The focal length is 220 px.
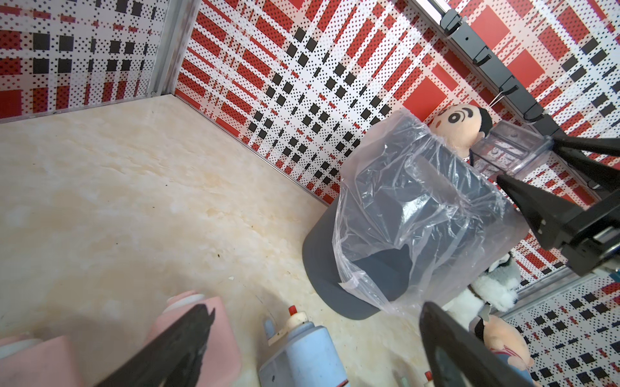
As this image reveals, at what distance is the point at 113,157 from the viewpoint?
1.050 feet

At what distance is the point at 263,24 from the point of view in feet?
1.559

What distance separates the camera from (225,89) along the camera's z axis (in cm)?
55.0

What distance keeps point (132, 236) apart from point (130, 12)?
381mm

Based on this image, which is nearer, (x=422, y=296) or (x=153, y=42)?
(x=422, y=296)

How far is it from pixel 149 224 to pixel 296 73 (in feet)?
1.378

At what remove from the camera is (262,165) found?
21.79 inches

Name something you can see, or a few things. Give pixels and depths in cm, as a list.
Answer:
- pink sharpener (224, 338): 18.1 cm

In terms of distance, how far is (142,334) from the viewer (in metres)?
0.213

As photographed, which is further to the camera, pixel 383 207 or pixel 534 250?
pixel 534 250

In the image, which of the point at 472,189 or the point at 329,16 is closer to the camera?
the point at 472,189

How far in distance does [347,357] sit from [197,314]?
0.323m

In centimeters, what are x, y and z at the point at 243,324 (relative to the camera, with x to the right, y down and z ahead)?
(-8.8, 15.7, 27.4)

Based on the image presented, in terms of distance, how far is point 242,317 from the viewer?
0.918 feet

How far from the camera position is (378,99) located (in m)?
0.525

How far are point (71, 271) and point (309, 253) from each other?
0.296m

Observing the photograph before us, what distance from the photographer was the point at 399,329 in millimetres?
448

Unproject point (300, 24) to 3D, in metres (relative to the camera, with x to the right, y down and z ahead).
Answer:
(-0.027, -0.336, 0.468)
